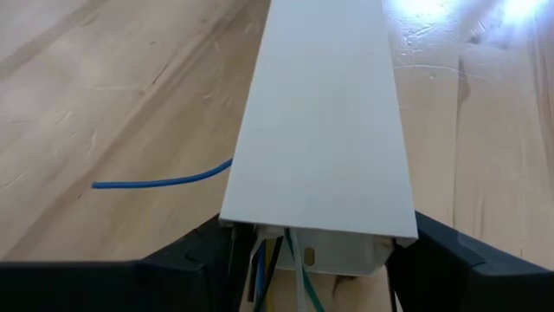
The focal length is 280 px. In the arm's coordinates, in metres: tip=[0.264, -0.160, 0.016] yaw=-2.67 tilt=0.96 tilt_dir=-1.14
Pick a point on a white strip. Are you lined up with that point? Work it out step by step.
White strip: at (318, 178)
Going straight down, the gripper lands at: (305, 207)
Error right in the picture ≈ -0.002 m
Error up in the picture ≈ -0.008 m (measured parallel to the ground, though from here the point appears above the landing spot)
Picture right, in the arm's axes = (cos(yaw), sin(yaw)) = (cos(-2.67), sin(-2.67)) = (-0.891, -0.454)
Picture up, in the arm's axes = (-sin(yaw), cos(yaw)) = (0.454, -0.891)
Move = error right × picture right + error up × picture up = -0.002 × (-0.891, -0.454) + (-0.008) × (0.454, -0.891) = (-0.002, 0.008) m
Target = tip + move = (0.264, -0.160) + (-0.002, 0.008) = (0.262, -0.152) m
Length of the move = √((-0.002)² + 0.008²) = 0.008 m
Lined up (within 0.02 m)? 0.008 < 0.02, so yes
